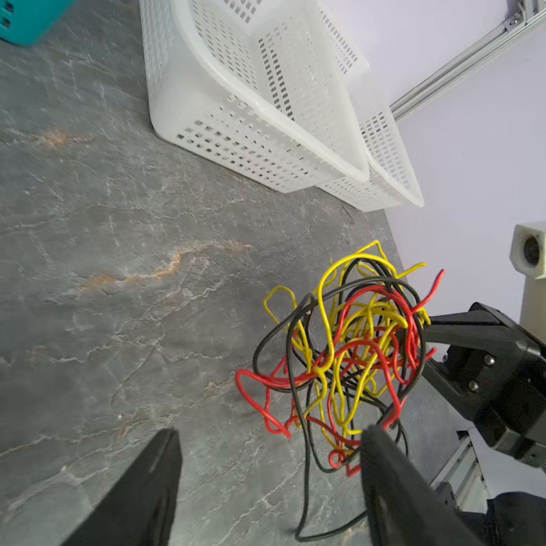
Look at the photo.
Operator: State whether the gripper appears to the left or right of the teal basket located at <19, 21> in the photo.
A. right
B. left
Robot: A
Operator: Which way, left or right, should the teal basket located at <19, 21> be dragged across the image to reach the white basket located at <248, 94>?
A. right
B. left
Robot: A
Operator: Hey, if I nudge the gripper 36 cm forward, are the fingertips going to end up short of the white basket located at <248, 94>?
A. Yes
B. No
Robot: B
